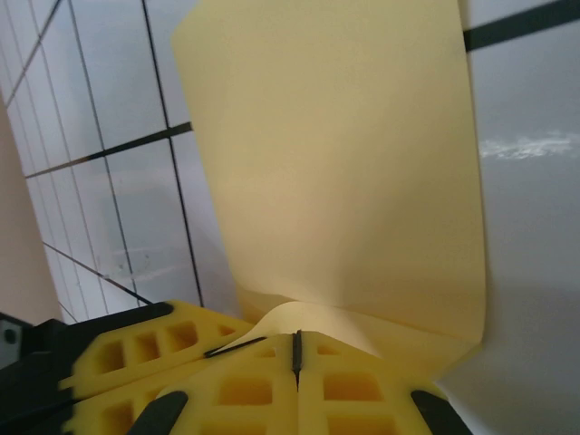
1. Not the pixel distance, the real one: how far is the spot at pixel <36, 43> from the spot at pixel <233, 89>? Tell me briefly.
Close to 28.6 centimetres.
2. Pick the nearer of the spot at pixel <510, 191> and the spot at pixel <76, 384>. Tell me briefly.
Closer: the spot at pixel <510, 191>
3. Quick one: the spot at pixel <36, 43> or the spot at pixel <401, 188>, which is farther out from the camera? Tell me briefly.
I think the spot at pixel <36, 43>.
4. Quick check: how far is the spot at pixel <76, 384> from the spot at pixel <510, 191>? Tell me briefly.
approx 12.8 centimetres
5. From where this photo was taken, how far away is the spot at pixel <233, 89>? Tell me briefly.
Estimated at 11.8 centimetres.
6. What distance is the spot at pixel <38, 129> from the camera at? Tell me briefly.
Roughly 37.4 centimetres.
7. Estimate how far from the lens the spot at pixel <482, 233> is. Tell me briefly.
Roughly 7.1 centimetres from the viewpoint.
